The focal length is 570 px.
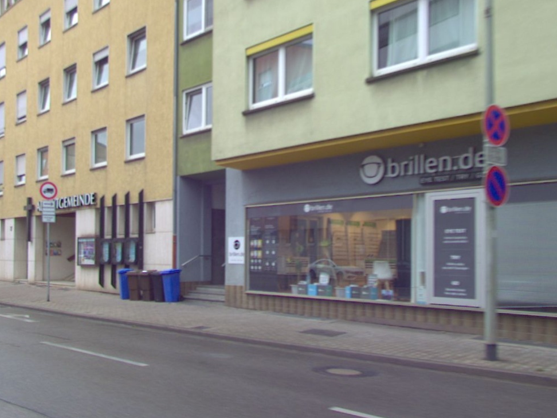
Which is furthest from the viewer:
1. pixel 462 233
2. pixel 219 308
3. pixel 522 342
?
pixel 219 308

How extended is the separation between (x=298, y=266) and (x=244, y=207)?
2.21m

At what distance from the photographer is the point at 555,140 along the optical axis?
1020cm

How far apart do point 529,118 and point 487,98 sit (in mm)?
1973

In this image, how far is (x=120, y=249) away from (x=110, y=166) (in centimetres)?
302

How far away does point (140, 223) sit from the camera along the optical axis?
19188 millimetres

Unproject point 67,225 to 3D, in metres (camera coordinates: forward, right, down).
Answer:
(26.06, -9.88, 0.76)

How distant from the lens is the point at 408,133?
11.3m

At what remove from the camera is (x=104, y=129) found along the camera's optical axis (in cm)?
2086

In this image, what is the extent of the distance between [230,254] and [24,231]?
1552 centimetres

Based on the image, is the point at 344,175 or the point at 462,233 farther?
the point at 344,175

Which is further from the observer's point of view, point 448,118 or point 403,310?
point 403,310

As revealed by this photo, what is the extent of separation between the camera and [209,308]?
15470mm

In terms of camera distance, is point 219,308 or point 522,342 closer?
point 522,342

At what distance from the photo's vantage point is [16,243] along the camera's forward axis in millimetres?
26370

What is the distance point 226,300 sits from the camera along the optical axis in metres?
15.6

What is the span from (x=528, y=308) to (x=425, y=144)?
361 centimetres

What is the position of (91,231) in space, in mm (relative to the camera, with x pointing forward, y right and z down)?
(21085, -7089, 824)

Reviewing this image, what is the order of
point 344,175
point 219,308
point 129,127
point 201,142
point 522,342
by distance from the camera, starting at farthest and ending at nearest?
point 129,127, point 201,142, point 219,308, point 344,175, point 522,342

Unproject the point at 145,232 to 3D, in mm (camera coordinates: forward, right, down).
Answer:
(18572, -4386, 745)

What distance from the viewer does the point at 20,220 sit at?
87.1ft

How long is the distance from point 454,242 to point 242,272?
6.00 meters

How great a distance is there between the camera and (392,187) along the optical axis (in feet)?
40.4
